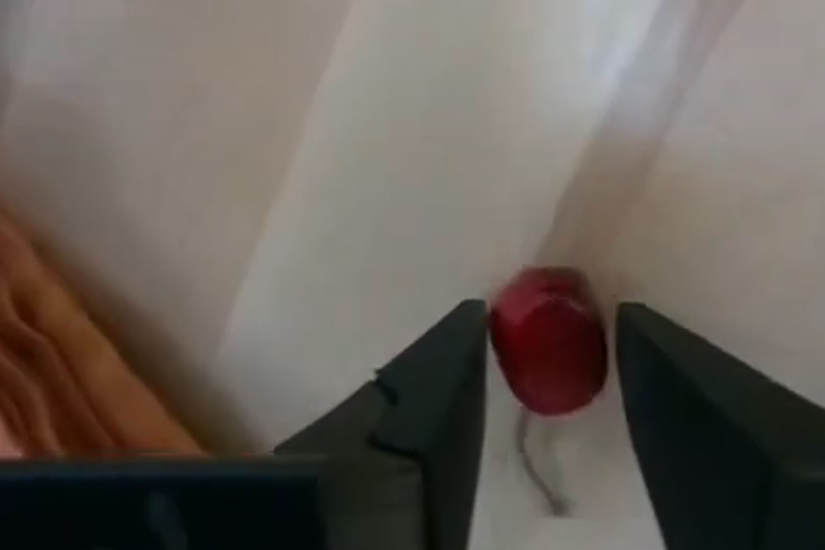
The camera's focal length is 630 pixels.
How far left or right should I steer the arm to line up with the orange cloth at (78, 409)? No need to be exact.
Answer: Seen from the wrist camera, the orange cloth at (78, 409) is offset from the fingertips by 78 mm left.
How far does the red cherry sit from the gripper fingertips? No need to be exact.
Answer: From the fingertips, the distance to the red cherry comes to 9 mm.
